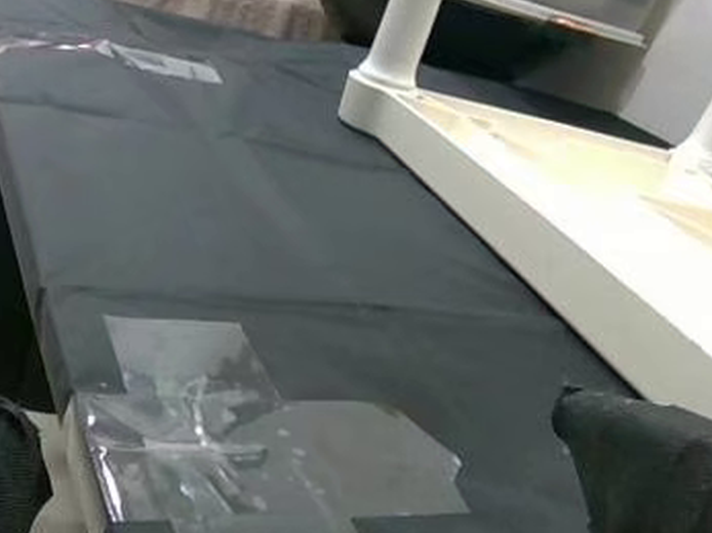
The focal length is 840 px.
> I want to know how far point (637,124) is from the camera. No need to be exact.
Close to 44 in.
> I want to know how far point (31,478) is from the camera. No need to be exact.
Close to 4 in.
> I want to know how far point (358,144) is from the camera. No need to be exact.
Close to 25 in.
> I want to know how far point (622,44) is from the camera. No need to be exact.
Close to 43 in.
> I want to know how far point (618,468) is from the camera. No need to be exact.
Close to 4 in.
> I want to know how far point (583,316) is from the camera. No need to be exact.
Close to 17 in.
